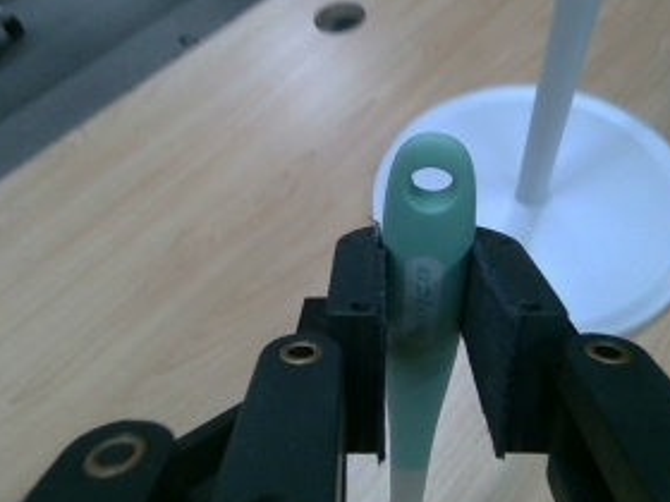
0.043 metres: is the pale green spatula seen at <422, 268> farther than that from the camera? Return a boolean.
true

Does the spot at pixel <266, 17> or the spot at pixel <352, 268> sit farther from the camera?
The spot at pixel <266, 17> lies farther out.

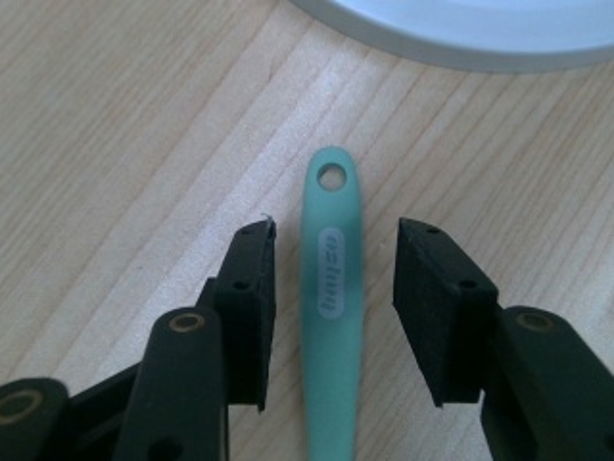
0.06 metres: is the spot at pixel <156, 54> farther than that from the camera? Return a boolean.
true

